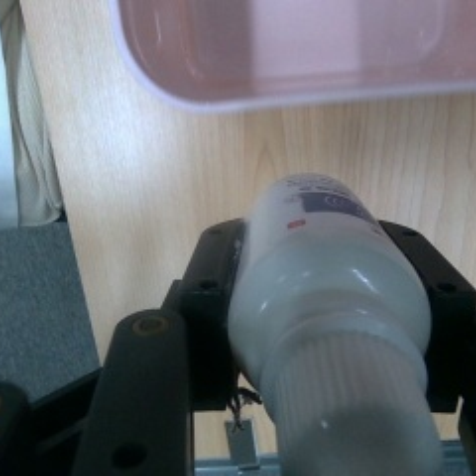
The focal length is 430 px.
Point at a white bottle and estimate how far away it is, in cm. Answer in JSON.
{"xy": [328, 316], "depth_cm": 6.5}
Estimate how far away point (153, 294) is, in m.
0.29
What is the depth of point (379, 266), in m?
0.07
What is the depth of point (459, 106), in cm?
25.4
